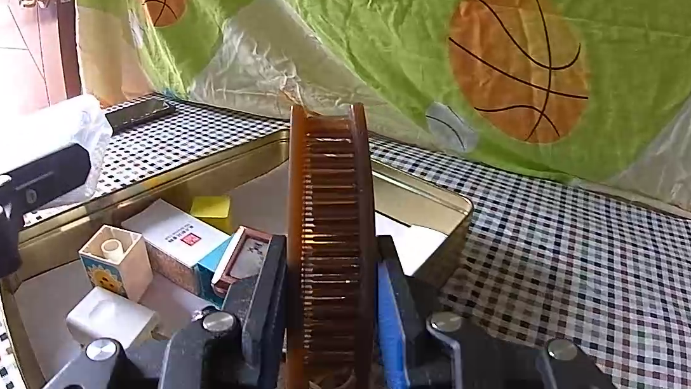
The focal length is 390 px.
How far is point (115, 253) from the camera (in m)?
0.202
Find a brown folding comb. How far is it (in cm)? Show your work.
Location: (331, 220)
Edges: (288, 267), (374, 268)
Size in the image = sqrt((374 - 288)^2 + (268 - 267)^2) = 86 px
Actual size ≈ 2.4 cm
Distance from the camera = focal length * actual size / size in the image = 390 * 2.4 / 86 = 10.9 cm
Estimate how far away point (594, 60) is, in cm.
30.6
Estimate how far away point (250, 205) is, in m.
0.324
